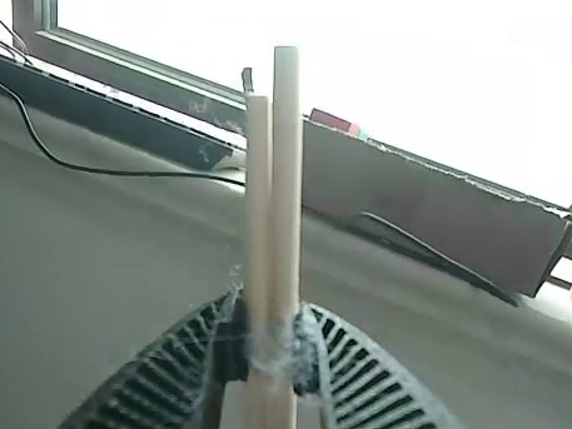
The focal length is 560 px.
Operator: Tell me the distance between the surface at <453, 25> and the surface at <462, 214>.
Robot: Just about 15.3 inches.
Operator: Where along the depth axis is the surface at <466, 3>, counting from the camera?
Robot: 23.9 inches or so.
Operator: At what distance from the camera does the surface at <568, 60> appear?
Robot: 23.7 inches.
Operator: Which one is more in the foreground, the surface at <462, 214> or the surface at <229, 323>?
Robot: The nearer one is the surface at <229, 323>.
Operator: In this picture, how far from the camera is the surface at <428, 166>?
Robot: Close to 12.3 inches.
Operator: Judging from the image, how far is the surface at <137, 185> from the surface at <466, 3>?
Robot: That's roughly 16.7 inches.
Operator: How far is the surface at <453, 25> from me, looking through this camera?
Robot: Somewhere near 24.5 inches.
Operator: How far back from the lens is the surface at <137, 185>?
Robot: Around 15.5 inches.
